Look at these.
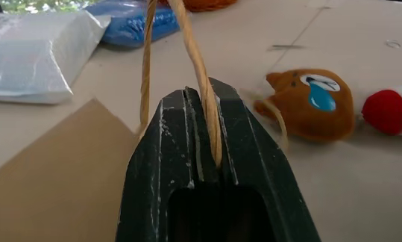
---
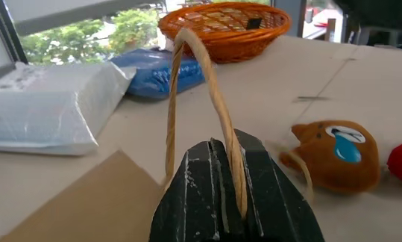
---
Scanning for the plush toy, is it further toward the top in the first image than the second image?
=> yes
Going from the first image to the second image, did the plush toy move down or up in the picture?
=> down
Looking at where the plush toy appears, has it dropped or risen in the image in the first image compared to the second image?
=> risen
